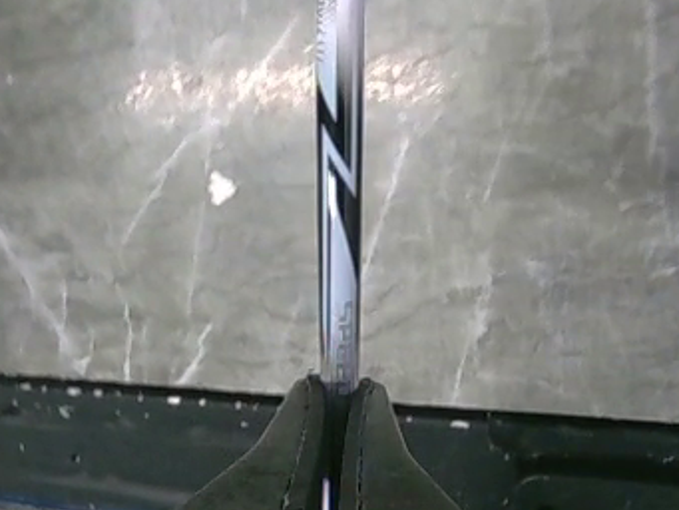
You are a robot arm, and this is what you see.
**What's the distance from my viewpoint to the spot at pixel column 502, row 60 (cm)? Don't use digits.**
Nineteen centimetres.

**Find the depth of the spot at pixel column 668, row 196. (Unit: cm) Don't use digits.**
Nineteen centimetres.

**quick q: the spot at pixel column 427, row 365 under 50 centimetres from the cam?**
Yes.

